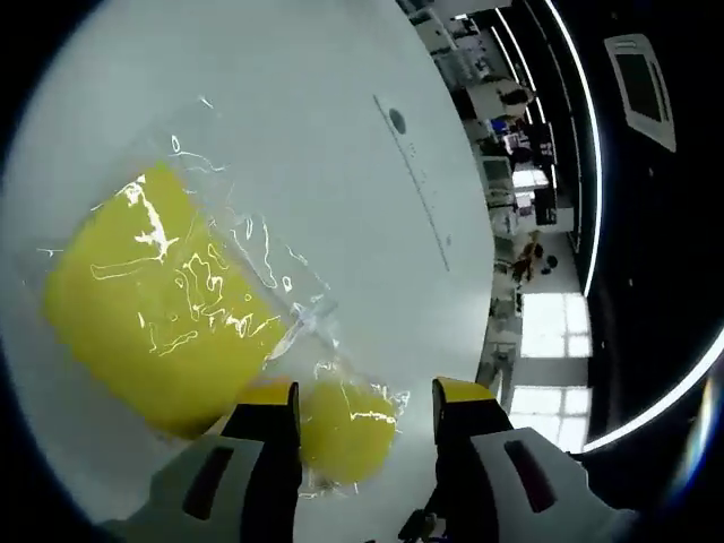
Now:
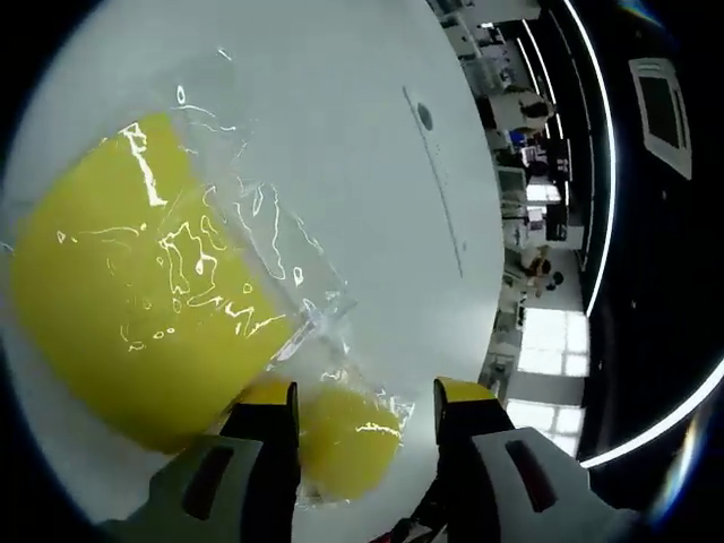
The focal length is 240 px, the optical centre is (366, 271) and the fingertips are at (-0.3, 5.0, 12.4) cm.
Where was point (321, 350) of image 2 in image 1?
[313, 344]
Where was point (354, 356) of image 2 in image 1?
[344, 350]
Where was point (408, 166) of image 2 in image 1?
[383, 170]
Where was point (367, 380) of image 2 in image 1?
[358, 371]
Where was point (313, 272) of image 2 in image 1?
[300, 280]
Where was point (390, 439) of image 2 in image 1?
[386, 425]
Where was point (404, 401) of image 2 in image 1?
[398, 390]
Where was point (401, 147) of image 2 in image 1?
[374, 153]
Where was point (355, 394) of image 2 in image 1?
[349, 383]
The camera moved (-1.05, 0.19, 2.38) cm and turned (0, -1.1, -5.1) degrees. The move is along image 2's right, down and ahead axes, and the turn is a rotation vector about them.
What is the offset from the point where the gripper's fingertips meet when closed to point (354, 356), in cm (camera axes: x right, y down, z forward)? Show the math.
In image 1: (344, 350)
Lens distortion: too large to triangulate
Depth ≈ 16.2 cm
Right of the camera ≈ -0.8 cm
Down from the camera ≈ 6.0 cm
From the fingertips = (right, down, depth) - fingertips = (-0.8, 6.0, 16.2) - (-0.3, 5.0, 12.4) = (-0.5, 1.0, 3.8) cm
Between the fingers? no
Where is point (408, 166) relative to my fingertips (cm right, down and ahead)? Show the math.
In image 1: (383, 170)
Lens distortion: too large to triangulate
Depth ≈ 21.5 cm
Right of the camera ≈ 4.1 cm
Down from the camera ≈ -10.2 cm
From the fingertips = (right, down, depth) - fingertips = (4.1, -10.2, 21.5) - (-0.3, 5.0, 12.4) = (4.4, -15.2, 9.1) cm
Between the fingers? no
